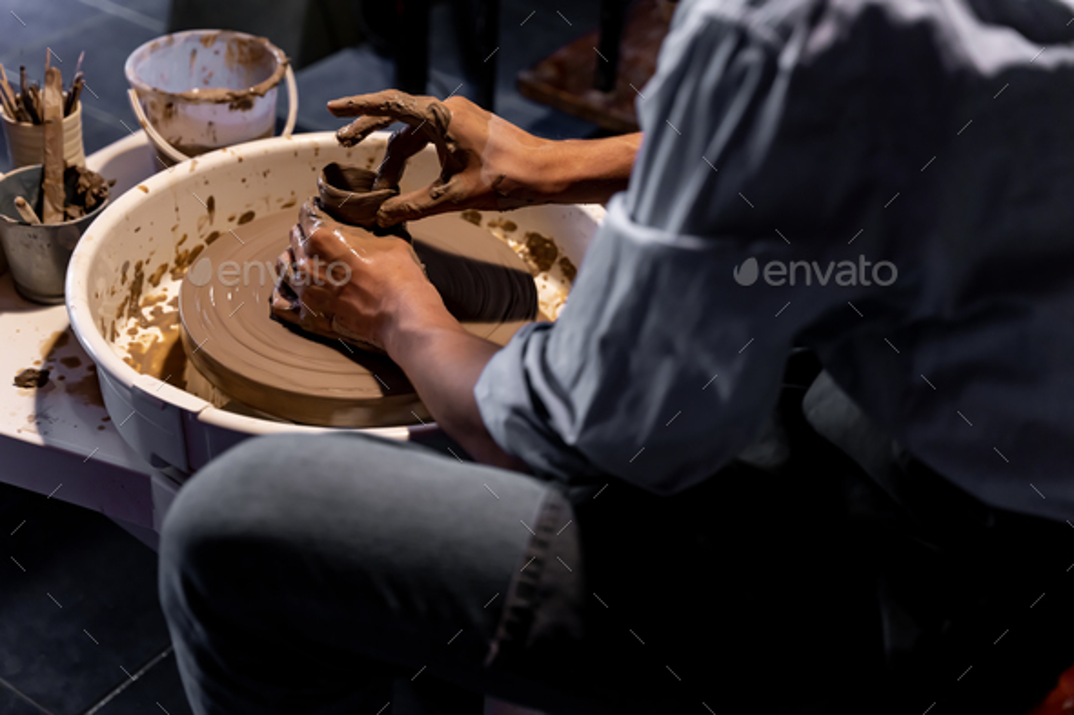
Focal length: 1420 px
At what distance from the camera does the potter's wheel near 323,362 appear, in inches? Depth: 45.1 inches.
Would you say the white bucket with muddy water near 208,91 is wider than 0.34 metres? No.
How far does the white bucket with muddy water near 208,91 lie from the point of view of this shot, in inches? 55.8 inches or so.
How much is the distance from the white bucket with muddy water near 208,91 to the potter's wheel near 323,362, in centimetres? 41.3 centimetres or so.
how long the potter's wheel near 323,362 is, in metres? Roughly 0.291 metres at its longest.
